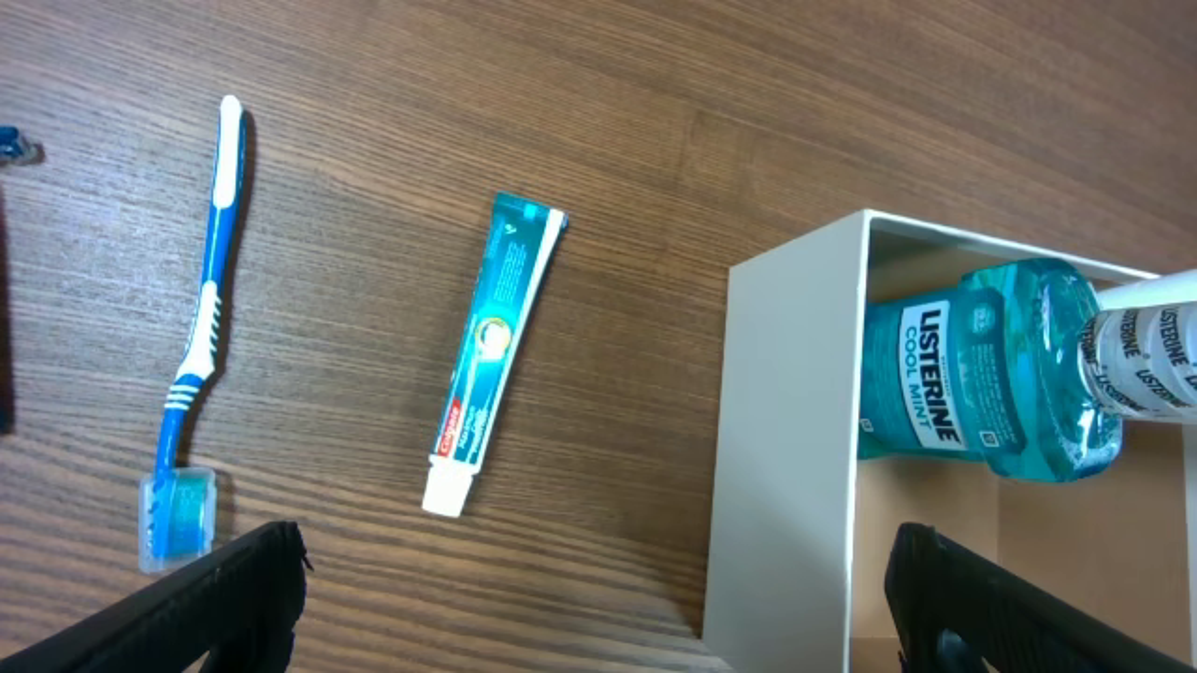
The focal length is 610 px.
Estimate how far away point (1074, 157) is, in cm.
39.7
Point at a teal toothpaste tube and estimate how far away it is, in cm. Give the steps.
Location: (526, 223)
Edge pixels: (453, 514), (533, 202)
Apparent size = sqrt((533 - 453)**2 + (514 - 202)**2) = 322 px
Real size ~ 14.1 cm
Distance = focal length * real size / apparent size = 610 * 14.1 / 322 = 26.7 cm
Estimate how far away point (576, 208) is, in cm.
29.4
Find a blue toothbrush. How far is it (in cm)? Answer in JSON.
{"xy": [176, 522], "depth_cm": 22.1}
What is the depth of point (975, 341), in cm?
20.9
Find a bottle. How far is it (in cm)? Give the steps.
Location: (1007, 372)
Edge pixels: (1026, 479), (1032, 260)
Apparent size = sqrt((1032 - 1026)**2 + (479 - 260)**2) = 219 px
Real size ~ 7.3 cm
Distance = focal length * real size / apparent size = 610 * 7.3 / 219 = 20.3 cm
